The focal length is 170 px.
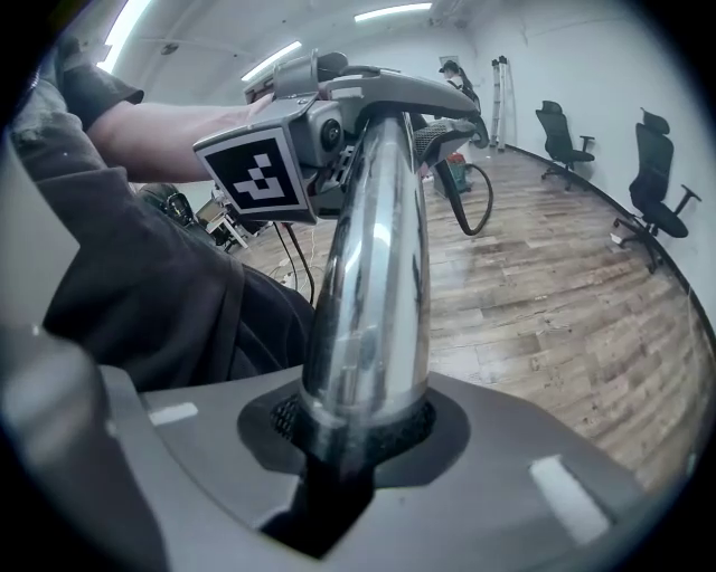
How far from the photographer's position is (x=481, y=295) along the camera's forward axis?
83.2cm

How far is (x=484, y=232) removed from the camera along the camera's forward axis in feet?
3.68

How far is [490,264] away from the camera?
0.93 m

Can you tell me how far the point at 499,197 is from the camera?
1.35 meters

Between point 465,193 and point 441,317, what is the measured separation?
1.56 meters

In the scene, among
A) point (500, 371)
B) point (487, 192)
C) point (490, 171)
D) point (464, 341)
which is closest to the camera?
point (500, 371)

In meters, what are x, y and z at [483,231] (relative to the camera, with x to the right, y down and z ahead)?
(0.990, -0.384, 1.131)

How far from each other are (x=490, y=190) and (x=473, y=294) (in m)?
1.50

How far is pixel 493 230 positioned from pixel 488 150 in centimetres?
319.3

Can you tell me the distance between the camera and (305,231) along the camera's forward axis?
87.94 inches

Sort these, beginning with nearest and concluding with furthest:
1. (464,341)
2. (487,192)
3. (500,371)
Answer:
(500,371)
(464,341)
(487,192)

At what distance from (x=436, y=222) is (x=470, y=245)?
414mm

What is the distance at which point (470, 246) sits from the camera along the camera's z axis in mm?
1092

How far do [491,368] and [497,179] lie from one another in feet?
7.49

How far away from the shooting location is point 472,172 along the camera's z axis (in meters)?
1.91

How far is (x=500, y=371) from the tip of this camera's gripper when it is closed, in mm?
854

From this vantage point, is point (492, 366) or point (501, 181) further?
point (501, 181)

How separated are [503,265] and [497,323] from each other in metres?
0.43

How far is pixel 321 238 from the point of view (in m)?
1.93

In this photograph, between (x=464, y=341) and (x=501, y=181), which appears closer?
(x=464, y=341)

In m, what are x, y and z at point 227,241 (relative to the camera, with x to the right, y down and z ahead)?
(-2.863, -0.841, 3.110)

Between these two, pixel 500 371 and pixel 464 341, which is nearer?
pixel 500 371

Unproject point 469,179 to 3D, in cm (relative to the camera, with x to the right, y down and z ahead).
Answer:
(141.3, -129.1, 173.9)

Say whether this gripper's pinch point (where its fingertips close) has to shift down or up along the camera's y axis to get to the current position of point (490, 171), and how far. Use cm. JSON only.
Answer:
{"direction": "up", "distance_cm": 160.1}

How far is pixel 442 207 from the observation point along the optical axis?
1539mm

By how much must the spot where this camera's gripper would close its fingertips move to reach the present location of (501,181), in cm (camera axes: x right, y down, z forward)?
(177.3, -127.4, 142.4)
